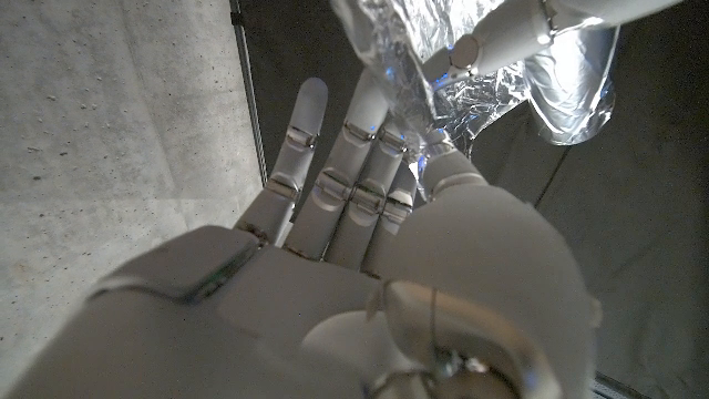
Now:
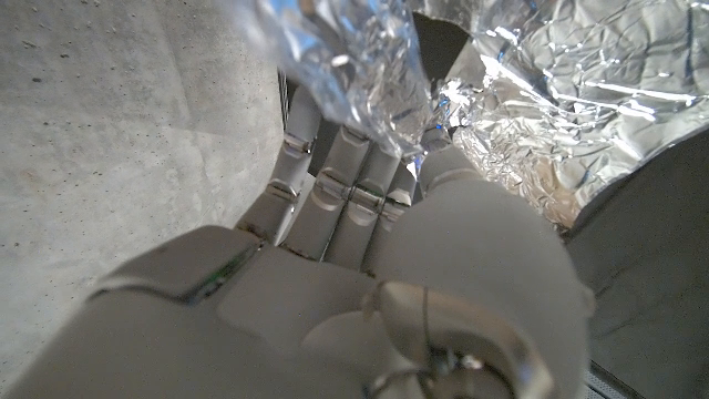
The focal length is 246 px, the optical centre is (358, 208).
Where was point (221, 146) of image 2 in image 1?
[203, 209]
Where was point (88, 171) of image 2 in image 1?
[77, 253]
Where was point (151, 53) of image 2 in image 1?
[139, 139]
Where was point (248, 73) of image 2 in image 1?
[226, 141]
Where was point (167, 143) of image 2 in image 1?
[153, 214]
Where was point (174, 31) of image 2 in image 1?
[160, 118]
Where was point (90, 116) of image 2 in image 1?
[82, 202]
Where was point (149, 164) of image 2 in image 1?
[135, 237]
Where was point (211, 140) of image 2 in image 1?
[193, 205]
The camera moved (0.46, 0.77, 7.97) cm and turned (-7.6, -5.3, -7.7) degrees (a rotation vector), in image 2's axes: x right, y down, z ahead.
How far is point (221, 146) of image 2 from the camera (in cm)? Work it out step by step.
Same point in image 1: (203, 209)
Lens distortion: small
Corrected for the turn = (203, 209) rotated by (7.6, 5.3, 7.7) degrees = (235, 158)
Parallax in x = 235 − 221 = 14 px
Pixels from centre = 235 − 358 = -123 px
Depth = (focal length × move right − pixels from centre × move ahead) ÷ parallax = (246 × 0.46 − (-123) × 7.97) ÷ 14 = (113.16 − (-980.31)) ÷ 14 = 1093.47 ÷ 14 = 78.1 cm
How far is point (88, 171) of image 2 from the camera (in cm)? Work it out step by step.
Same point in image 1: (77, 253)
Lens distortion: small
Corrected for the turn = (77, 253) rotated by (7.6, 5.3, 7.7) degrees = (125, 185)
Parallax in x = 125 − 88 = 37 px
Pixels from centre = 125 − 358 = -233 px
Depth = (focal length × move right − pixels from centre × move ahead) ÷ parallax = (246 × 0.46 − (-233) × 7.97) ÷ 37 = (113.16 − (-1857.01)) ÷ 37 = 1970.17 ÷ 37 = 53.2 cm
